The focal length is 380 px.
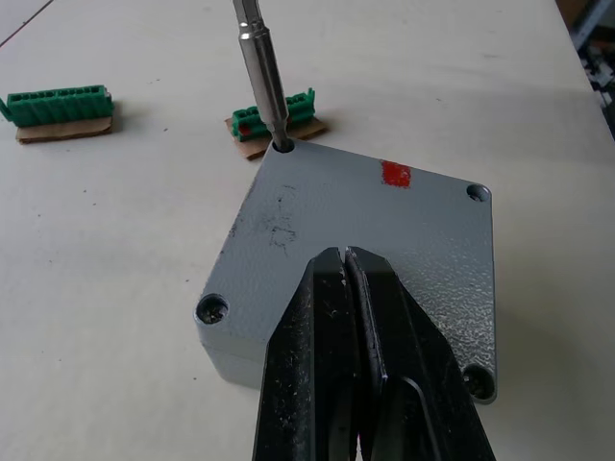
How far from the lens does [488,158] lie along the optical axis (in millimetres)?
216

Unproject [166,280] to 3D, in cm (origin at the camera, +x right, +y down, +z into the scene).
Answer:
(-5.9, 2.1, 15.6)

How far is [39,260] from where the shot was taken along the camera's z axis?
0.16m

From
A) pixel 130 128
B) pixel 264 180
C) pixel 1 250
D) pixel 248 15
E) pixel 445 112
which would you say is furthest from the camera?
pixel 445 112

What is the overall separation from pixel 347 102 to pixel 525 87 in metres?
0.13

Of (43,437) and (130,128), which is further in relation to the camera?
(130,128)

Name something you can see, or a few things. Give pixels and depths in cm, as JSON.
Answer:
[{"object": "lid", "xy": [384, 230], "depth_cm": 11.1}]

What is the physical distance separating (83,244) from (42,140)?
7.2cm

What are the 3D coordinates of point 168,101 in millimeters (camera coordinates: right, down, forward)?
(-81, -74, 217)

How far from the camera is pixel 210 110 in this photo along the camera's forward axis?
0.22 meters

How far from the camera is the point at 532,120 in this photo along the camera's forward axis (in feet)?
0.79

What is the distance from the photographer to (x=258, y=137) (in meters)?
0.20

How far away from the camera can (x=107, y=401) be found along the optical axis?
0.13 meters

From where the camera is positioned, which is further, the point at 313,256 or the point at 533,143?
the point at 533,143

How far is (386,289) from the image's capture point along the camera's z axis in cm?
7.9

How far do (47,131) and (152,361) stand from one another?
13.6cm

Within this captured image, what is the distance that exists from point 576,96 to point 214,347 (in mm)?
292

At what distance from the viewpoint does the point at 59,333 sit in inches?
5.53
